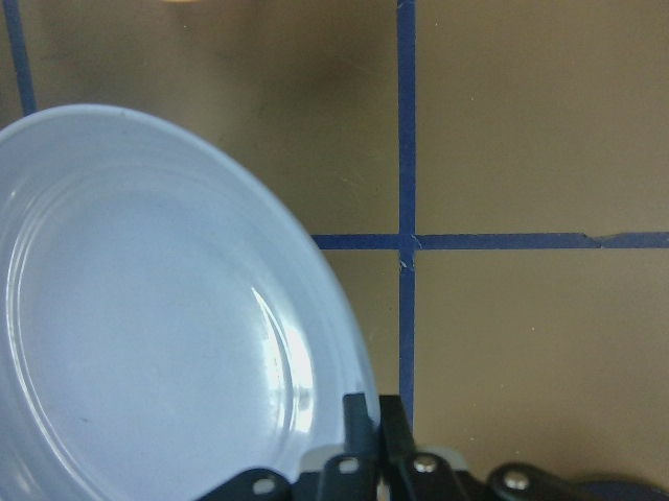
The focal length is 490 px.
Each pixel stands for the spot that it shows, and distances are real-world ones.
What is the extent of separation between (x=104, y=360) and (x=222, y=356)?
0.051 meters

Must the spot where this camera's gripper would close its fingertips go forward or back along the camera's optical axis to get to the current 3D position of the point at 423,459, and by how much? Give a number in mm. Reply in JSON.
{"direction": "back", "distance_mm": 46}

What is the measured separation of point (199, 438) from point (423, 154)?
195 millimetres

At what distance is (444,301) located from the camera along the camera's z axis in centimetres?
31.2

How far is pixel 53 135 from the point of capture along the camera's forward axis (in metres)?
0.165

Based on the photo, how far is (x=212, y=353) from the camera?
193 mm

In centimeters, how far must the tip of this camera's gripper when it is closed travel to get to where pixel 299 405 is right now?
3.9

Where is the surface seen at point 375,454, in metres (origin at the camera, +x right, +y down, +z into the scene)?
(0.010, 0.053, 0.125)

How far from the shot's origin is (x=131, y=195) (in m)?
0.181

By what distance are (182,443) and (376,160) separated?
0.609 ft

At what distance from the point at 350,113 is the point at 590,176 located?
0.144 metres

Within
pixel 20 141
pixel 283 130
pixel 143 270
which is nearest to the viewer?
pixel 20 141

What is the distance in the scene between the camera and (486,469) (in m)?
0.340

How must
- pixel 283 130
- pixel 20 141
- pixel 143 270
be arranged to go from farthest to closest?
pixel 283 130
pixel 143 270
pixel 20 141

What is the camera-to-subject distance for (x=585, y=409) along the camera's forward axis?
0.320 m

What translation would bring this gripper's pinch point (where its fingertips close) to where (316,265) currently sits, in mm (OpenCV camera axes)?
(-19, -52, 20)

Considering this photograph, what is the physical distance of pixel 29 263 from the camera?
0.194 meters

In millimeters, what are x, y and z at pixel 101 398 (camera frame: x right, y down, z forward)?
(-98, 62, 203)

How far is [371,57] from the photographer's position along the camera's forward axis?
0.915 feet

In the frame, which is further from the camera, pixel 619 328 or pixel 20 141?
pixel 619 328

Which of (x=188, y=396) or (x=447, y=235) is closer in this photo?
(x=188, y=396)

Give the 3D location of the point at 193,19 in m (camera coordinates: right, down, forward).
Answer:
(-0.084, -0.136, 0.284)

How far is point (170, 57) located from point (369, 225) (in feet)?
0.515

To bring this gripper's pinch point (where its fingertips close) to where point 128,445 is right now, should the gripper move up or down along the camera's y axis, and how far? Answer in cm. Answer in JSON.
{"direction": "down", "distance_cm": 2.4}

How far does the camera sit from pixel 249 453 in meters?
0.193

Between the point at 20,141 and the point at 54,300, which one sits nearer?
the point at 20,141

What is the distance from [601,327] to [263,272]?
0.231m
